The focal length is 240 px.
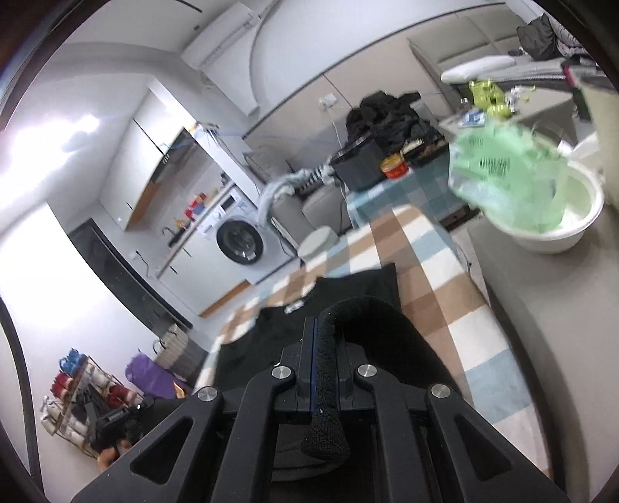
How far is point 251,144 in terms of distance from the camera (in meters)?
2.23

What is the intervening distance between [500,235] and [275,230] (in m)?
1.94

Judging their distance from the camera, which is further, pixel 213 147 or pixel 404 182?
pixel 213 147

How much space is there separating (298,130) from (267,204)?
3.645 ft

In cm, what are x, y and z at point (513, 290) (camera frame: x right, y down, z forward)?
(15.8, 1.8, 14.9)

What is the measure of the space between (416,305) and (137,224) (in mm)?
3609

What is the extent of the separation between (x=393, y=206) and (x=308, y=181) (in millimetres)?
990

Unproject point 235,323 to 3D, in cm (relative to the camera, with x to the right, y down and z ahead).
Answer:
(-24.3, 15.7, 64.6)

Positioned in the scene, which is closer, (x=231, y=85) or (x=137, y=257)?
(x=231, y=85)

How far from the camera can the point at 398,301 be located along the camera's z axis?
0.936 ft

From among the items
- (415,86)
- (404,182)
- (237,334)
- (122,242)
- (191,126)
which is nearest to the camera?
(237,334)

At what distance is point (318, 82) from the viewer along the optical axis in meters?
1.91

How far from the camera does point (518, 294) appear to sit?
140mm

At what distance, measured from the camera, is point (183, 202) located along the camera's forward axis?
2482 millimetres

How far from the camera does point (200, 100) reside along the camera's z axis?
166.0cm

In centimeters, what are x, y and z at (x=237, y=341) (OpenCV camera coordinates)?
(-18.5, 16.4, 49.6)

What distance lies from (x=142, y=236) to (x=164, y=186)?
83.1 cm

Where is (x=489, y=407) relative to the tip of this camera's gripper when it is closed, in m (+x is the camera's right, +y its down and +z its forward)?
(0.134, 0.074, 0.001)

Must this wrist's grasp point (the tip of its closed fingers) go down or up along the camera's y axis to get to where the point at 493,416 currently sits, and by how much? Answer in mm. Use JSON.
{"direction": "down", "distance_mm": 79}

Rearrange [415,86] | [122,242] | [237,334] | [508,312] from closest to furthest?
[508,312], [237,334], [415,86], [122,242]

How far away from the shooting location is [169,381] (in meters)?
1.33

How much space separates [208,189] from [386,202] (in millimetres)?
2218

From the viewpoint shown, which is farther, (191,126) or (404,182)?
(191,126)

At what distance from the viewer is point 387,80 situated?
1882mm

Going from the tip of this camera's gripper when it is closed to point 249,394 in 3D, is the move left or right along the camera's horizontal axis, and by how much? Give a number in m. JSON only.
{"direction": "left", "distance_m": 0.022}

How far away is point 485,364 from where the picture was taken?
6.33 inches

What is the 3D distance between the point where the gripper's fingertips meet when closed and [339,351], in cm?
4.2
